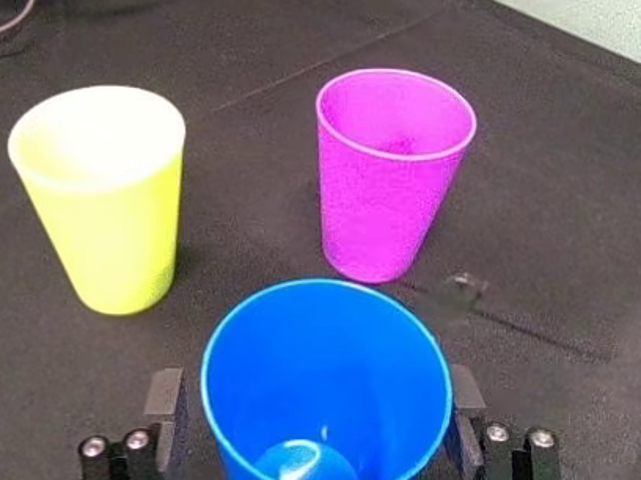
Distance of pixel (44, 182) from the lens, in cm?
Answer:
19.8 centimetres
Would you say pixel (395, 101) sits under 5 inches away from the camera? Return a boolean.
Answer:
false
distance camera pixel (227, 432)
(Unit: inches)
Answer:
7.3 inches
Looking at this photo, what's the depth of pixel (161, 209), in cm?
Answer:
22.6 centimetres
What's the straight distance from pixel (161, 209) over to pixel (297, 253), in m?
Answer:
0.091 metres
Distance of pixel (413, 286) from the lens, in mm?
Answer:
294 millimetres
